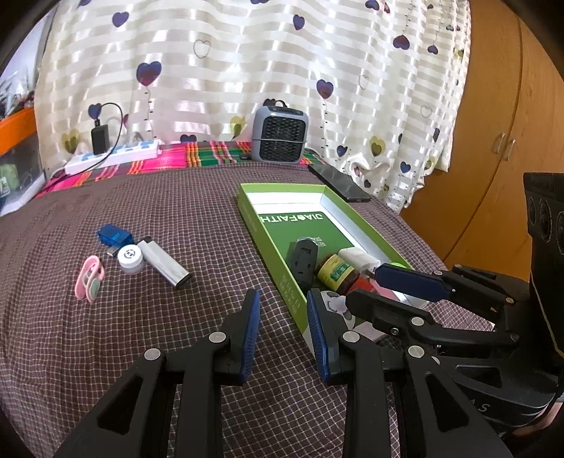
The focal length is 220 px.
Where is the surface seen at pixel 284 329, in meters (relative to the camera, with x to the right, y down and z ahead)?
(0.003, 0.078, 0.176)

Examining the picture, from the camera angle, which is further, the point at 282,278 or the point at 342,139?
the point at 342,139

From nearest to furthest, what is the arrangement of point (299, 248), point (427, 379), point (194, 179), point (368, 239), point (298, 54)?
point (427, 379) < point (299, 248) < point (368, 239) < point (194, 179) < point (298, 54)

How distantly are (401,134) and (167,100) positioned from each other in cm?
73.1

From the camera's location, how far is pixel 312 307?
101 mm

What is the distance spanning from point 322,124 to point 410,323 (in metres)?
0.65

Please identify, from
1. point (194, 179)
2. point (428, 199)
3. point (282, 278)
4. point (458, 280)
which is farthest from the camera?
point (428, 199)

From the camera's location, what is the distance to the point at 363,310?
118 mm

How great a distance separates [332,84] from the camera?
1.713 feet

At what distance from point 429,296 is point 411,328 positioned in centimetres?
5.5

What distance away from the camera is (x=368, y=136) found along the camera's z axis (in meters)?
0.67

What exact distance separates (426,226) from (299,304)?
0.97 metres

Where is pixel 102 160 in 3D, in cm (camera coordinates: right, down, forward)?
(-39.5, -17.5, 33.5)

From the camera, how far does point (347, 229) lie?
0.31m

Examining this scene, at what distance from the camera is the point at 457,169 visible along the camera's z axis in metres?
0.67

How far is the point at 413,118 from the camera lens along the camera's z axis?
24.56 inches

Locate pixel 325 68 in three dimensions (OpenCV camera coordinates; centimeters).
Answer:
(12.9, -50.3, 48.1)

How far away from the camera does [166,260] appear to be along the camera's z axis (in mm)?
196

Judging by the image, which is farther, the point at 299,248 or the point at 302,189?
the point at 302,189

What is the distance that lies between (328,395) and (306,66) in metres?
0.70

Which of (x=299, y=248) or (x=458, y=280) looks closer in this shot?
(x=458, y=280)

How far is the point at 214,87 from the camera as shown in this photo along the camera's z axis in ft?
1.40

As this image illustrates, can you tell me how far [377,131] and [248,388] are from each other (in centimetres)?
80.5
